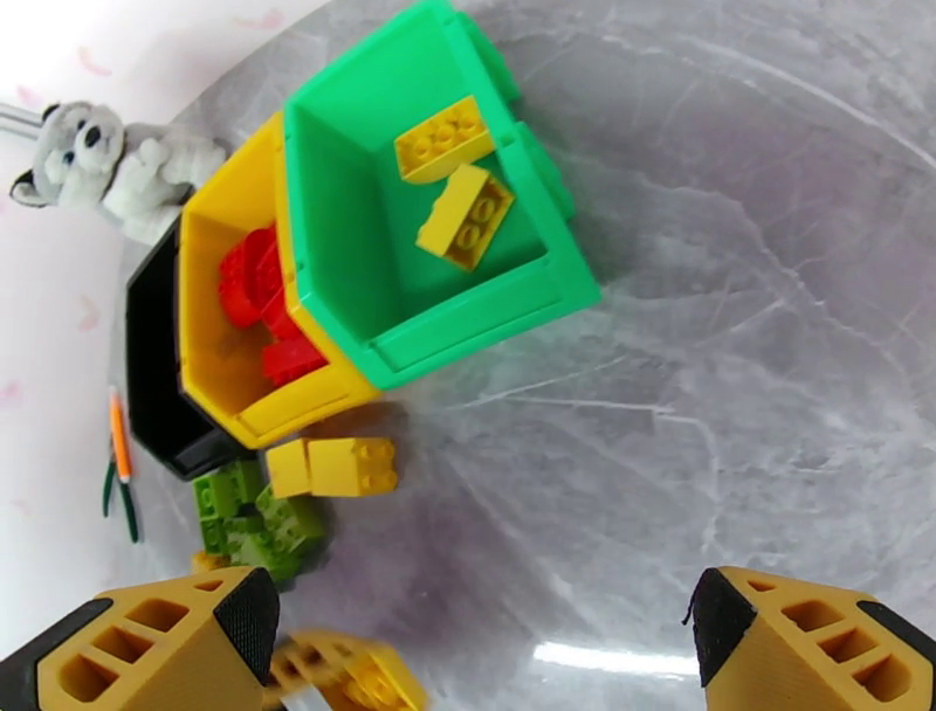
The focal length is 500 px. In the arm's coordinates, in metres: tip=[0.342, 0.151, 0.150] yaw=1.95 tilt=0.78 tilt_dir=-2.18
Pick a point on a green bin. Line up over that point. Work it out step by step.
Green bin: pixel (468, 333)
Spot straight below the gripper: (634, 505)
Offset right in the image ~ -0.065 m
Offset up in the image ~ 0.080 m
Image right, in the arm's axes = (cos(yaw), sin(yaw)) = (cos(1.95), sin(1.95)) = (-0.370, 0.929)
Image up, in the arm's axes = (-sin(yaw), cos(yaw)) = (-0.929, -0.370)
Move = offset right * image right + offset up * image up = -0.065 * (-0.370, 0.929) + 0.080 * (-0.929, -0.370) = (-0.050, -0.090) m
Goal = tip + move = (0.342, 0.151) + (-0.050, -0.090) = (0.292, 0.061) m
Distance to move = sqrt((-0.050)**2 + (-0.090)**2) = 0.103 m
Lined up before the move (within 0.02 m)? 0.103 >= 0.02, so no
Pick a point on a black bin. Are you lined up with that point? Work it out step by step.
Black bin: pixel (146, 351)
Spot straight below the gripper: (634, 505)
Offset right in the image ~ -0.375 m
Offset up in the image ~ 0.097 m
Image right, in the arm's axes = (cos(yaw), sin(yaw)) = (cos(1.95), sin(1.95)) = (-0.370, 0.929)
Image up, in the arm's axes = (-sin(yaw), cos(yaw)) = (-0.929, -0.370)
Move = offset right * image right + offset up * image up = -0.375 * (-0.370, 0.929) + 0.097 * (-0.929, -0.370) = (0.049, -0.384) m
Goal = tip + move = (0.342, 0.151) + (0.049, -0.384) = (0.391, -0.233) m
Distance to move = sqrt(0.049**2 + (-0.384)**2) = 0.387 m
Lined up (within 0.02 m)? 0.387 >= 0.02, so no
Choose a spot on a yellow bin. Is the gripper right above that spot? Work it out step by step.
Yellow bin: pixel (199, 234)
Spot straight below the gripper: (634, 505)
Offset right in the image ~ -0.268 m
Offset up in the image ~ 0.170 m
Image right, in the arm's axes = (cos(yaw), sin(yaw)) = (cos(1.95), sin(1.95)) = (-0.370, 0.929)
Image up, in the arm's axes = (-sin(yaw), cos(yaw)) = (-0.929, -0.370)
Move = offset right * image right + offset up * image up = -0.268 * (-0.370, 0.929) + 0.170 * (-0.929, -0.370) = (-0.059, -0.312) m
Goal = tip + move = (0.342, 0.151) + (-0.059, -0.312) = (0.283, -0.161) m
Distance to move = sqrt((-0.059)**2 + (-0.312)**2) = 0.318 m
Lined up (within 0.02 m)? 0.318 >= 0.02, so no
